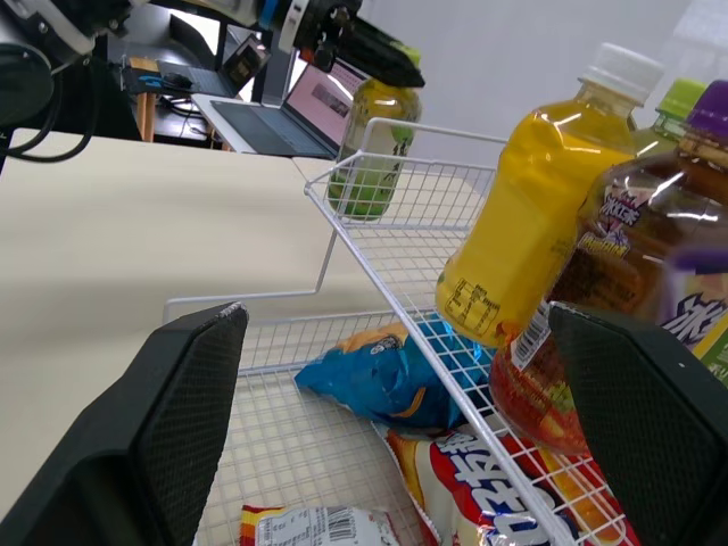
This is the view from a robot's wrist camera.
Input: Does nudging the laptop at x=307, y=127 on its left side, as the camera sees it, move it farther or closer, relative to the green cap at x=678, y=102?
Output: Closer.
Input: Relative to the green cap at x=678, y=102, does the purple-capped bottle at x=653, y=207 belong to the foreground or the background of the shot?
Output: The foreground.
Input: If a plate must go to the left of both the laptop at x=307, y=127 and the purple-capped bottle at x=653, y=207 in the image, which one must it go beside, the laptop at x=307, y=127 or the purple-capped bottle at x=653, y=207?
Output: The laptop.
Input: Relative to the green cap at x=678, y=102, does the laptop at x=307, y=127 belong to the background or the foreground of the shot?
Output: The background.
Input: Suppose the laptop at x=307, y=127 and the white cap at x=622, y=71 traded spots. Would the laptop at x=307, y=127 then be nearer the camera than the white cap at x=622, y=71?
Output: Yes.
